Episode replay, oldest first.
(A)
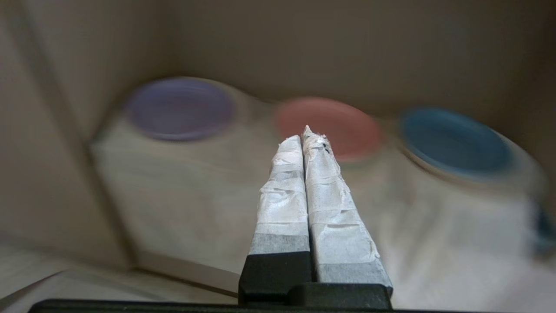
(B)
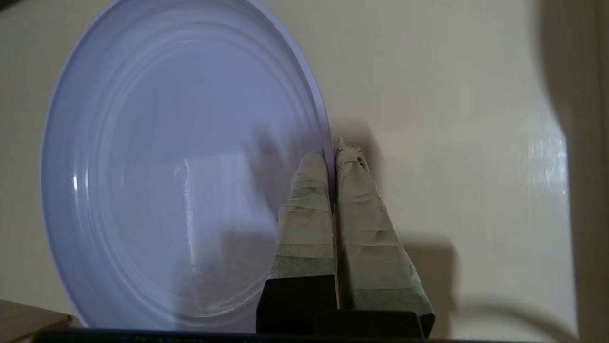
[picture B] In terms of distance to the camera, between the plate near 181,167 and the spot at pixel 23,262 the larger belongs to the spot at pixel 23,262.
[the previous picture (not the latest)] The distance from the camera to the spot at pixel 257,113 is fifty-seven centimetres.
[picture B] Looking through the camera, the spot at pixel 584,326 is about eleven centimetres away.
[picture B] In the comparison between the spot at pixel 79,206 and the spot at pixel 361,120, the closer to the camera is the spot at pixel 361,120.
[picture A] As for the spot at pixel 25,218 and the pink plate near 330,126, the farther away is the spot at pixel 25,218.
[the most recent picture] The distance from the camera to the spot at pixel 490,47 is twelve centimetres.
